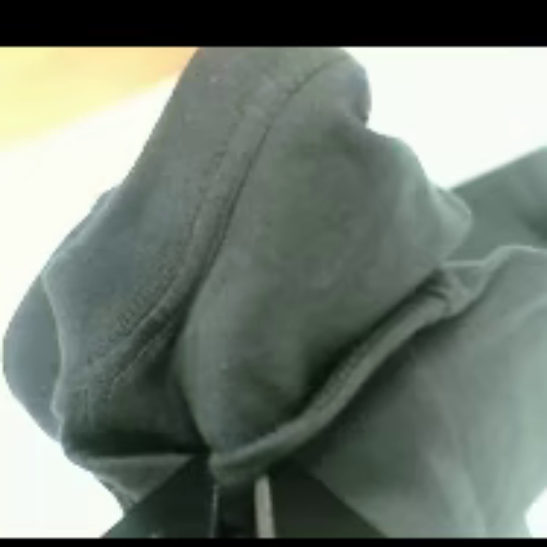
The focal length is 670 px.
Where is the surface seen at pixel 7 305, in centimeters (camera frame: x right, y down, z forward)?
(-21.6, 2.6, 53.3)

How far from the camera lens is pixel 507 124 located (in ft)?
1.43

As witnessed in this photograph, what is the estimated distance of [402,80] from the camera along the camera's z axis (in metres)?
0.46

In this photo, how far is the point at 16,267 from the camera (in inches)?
21.18

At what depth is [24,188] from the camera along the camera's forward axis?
1.800 ft

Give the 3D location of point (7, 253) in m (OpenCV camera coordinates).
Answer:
(-0.219, -0.017, 0.542)

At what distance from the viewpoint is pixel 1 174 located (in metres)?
0.56

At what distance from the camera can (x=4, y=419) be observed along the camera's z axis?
1.695 feet

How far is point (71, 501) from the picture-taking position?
0.49m

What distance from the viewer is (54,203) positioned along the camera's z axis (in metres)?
0.54

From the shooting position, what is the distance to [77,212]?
0.53 meters
